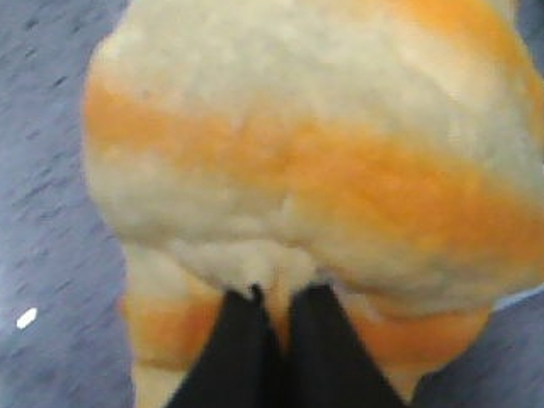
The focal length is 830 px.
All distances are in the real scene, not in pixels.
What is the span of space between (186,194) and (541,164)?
0.197 ft

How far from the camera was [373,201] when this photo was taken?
0.373ft

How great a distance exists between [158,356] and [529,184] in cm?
6.1

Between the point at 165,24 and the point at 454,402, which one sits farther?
the point at 454,402

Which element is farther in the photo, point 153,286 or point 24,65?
point 24,65

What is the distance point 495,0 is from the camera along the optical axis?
5.23 inches

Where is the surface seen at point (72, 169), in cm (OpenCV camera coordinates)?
(-6.2, -1.1, 26.3)

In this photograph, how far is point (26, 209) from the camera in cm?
26.0

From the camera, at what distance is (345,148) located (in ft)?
0.370

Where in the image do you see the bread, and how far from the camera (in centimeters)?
(318, 77), 11.4 centimeters

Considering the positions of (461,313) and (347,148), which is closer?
(347,148)

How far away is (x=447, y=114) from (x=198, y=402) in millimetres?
57

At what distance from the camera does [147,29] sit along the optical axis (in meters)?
0.117

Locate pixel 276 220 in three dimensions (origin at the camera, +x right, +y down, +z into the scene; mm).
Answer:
(1, 2, 113)

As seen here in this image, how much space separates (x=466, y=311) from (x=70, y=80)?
170mm

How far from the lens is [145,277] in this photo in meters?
0.122

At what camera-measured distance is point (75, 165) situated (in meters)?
0.263

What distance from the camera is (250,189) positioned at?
0.112 meters
